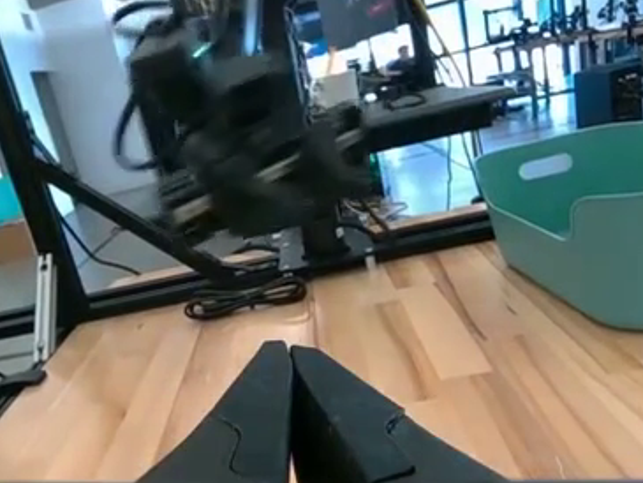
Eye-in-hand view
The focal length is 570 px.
(1) I need the depth offset of point 32,422 relative to point 575,476, please.
Solution: 0.161 m more distance.
(2) What distance separates point 288,268 from the camera?
Solution: It's 0.729 m away.
(3) farther from camera: point 53,83 than point 222,369? True or false?
Solution: true
(4) How much distance separates the camera from point 543,409?
Solution: Estimated at 0.408 m.
(5) How far is it from point 288,268 over to point 543,409?
Solution: Estimated: 0.383 m.
(6) I want to know how far point 32,422 is from point 222,369.
Solution: ~0.188 m
(7) From the camera, how far is point 106,289?
Solution: Somewhere near 0.784 m.
(8) How far does point 106,289 sit from point 575,476?
Solution: 0.632 m or so.
